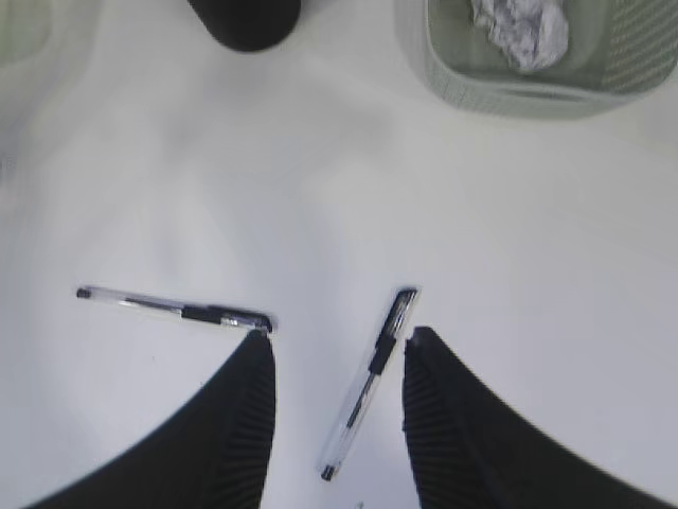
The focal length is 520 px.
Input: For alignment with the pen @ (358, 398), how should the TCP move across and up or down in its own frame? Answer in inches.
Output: 0.8 inches to the right; 7.6 inches down
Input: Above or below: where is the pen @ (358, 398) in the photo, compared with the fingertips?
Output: Below
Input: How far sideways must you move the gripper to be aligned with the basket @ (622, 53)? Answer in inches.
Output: 8.2 inches to the right
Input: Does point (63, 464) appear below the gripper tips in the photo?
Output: Yes
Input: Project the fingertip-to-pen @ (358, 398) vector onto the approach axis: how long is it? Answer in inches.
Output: Approximately 7.7 inches
